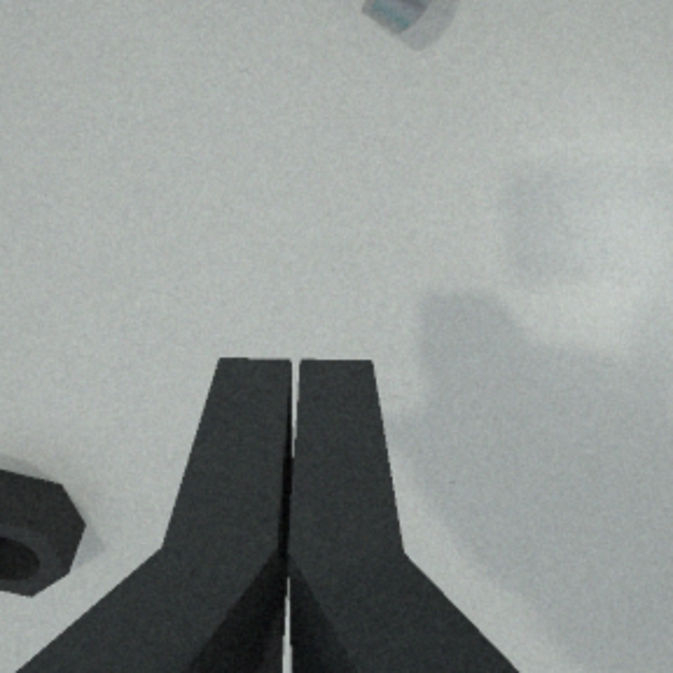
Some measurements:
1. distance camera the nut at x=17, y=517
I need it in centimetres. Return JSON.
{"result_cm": 27.0}
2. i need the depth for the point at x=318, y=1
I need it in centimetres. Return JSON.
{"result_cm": 17.5}
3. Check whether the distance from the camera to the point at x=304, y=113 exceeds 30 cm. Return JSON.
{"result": false}
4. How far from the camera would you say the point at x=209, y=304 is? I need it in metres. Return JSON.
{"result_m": 0.232}
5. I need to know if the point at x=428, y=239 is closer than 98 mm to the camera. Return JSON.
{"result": false}
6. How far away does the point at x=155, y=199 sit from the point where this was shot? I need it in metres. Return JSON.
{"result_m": 0.210}
